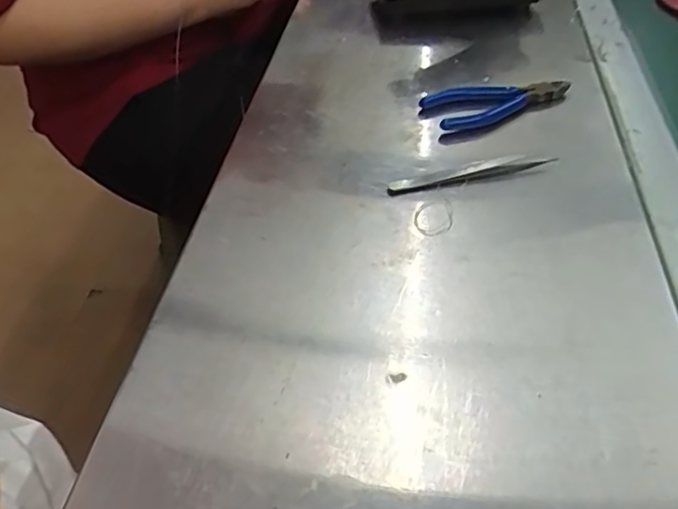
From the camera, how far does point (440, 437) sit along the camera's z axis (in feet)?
0.987

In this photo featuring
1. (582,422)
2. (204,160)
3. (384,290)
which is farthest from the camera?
(204,160)

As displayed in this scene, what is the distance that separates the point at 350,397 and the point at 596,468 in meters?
0.120

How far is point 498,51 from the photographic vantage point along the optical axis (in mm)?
584

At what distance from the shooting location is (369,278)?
1.243 ft

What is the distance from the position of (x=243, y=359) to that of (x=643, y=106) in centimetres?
37.5

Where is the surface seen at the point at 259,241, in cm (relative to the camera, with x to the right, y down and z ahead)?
(-5.2, -0.9, 40.4)

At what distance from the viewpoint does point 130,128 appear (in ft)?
2.511

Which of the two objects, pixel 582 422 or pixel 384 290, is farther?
pixel 384 290

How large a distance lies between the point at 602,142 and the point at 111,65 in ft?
1.827

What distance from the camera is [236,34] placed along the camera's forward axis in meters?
0.742

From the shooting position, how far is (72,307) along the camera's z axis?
4.543ft

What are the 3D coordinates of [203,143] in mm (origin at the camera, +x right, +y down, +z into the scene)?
(-162, -133, 742)

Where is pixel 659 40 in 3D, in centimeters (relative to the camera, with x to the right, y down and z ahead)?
(34.2, -22.8, 66.0)

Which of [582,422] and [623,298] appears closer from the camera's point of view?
[582,422]

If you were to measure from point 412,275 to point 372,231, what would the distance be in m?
0.047

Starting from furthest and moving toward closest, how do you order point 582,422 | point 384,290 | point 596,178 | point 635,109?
point 635,109, point 596,178, point 384,290, point 582,422

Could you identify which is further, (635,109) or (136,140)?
(136,140)

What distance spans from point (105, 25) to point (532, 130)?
0.514 m

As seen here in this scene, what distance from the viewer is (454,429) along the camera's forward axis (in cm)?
30.5

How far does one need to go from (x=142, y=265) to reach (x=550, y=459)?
1.219 metres

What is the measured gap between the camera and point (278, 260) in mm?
392

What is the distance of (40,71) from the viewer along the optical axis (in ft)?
2.518
